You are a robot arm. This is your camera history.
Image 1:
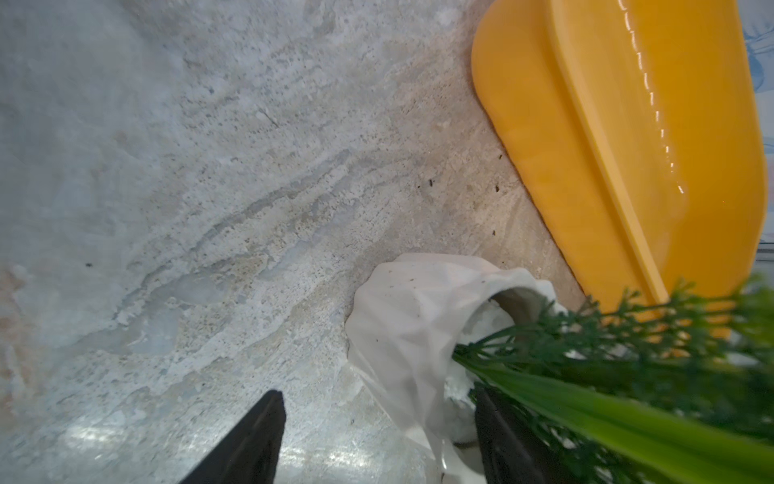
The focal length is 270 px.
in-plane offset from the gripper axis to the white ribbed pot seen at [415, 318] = 0.5in to the right, 0.6in up
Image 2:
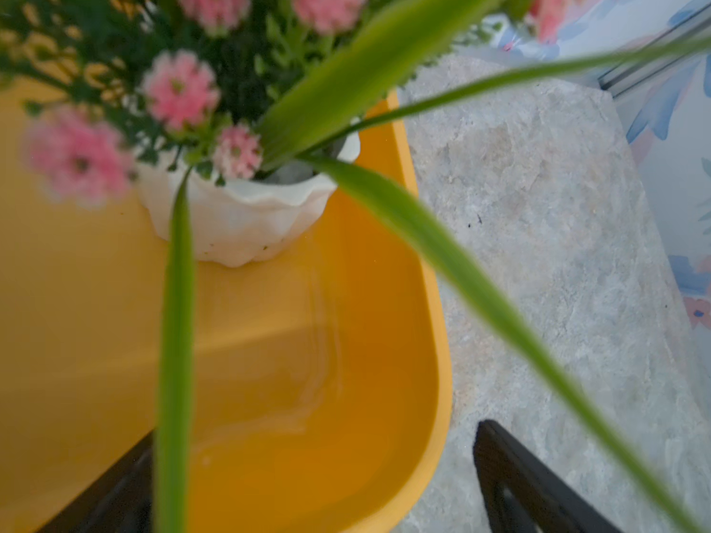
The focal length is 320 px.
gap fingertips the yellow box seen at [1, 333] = 5.6in
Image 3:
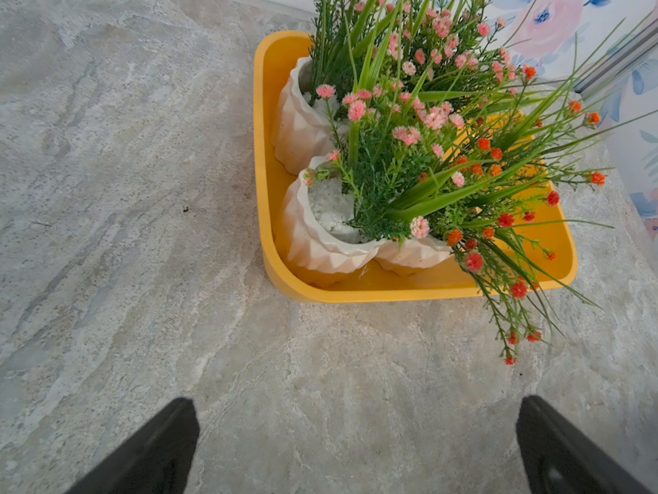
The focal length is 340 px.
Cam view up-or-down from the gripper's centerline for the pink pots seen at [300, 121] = up
